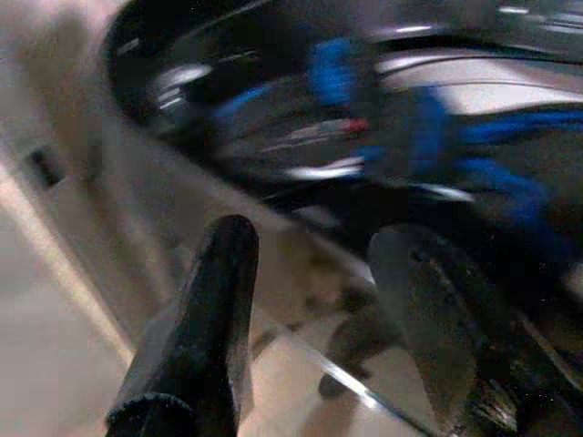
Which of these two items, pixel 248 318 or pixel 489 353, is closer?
pixel 489 353

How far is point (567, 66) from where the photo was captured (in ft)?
1.178

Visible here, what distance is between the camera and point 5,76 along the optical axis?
22.6cm

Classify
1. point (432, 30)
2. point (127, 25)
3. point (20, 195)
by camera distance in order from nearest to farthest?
point (127, 25), point (20, 195), point (432, 30)

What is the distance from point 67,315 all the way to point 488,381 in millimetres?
386

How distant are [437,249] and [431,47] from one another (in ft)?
1.358

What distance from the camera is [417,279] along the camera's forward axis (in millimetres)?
77

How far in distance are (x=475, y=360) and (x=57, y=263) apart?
13.46 inches

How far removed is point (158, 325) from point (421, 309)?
0.167ft

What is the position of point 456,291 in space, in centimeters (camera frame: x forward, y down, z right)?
(6.6, 1.4, 3.0)

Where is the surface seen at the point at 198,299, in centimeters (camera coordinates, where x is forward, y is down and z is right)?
(6.4, 1.5, -1.6)

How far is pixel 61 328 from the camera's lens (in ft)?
1.147

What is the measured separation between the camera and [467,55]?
1.338ft

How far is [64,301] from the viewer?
0.339 metres

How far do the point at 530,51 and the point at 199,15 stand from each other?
329 mm

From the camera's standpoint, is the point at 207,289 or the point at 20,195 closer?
the point at 207,289

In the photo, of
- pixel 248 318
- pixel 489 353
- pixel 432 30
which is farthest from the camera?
pixel 432 30

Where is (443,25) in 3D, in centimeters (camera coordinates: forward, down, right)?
(40.0, -20.4, 16.5)

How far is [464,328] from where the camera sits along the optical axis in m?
0.062

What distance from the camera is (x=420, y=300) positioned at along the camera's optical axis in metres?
0.076

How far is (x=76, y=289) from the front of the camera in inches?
13.35

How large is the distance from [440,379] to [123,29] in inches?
9.30

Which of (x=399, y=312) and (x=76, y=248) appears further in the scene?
(x=76, y=248)
